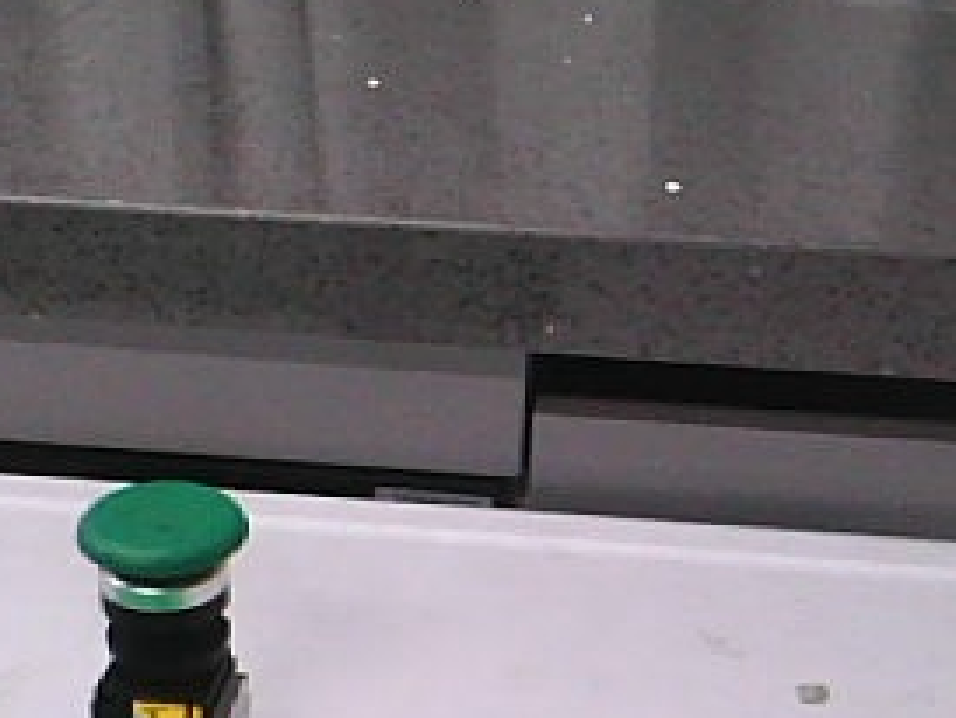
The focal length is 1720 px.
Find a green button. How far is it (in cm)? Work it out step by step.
Location: (159, 530)
Edges: (78, 532), (246, 532)
Span in pixels = 246 − 78 = 168 px
True span ≈ 3.7 cm
Depth = focal length × true span ÷ span in pixels = 1720 × 3.7 ÷ 168 = 37.9 cm
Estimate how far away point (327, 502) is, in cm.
56.4
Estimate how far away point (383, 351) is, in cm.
55.0
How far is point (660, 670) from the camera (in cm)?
47.8
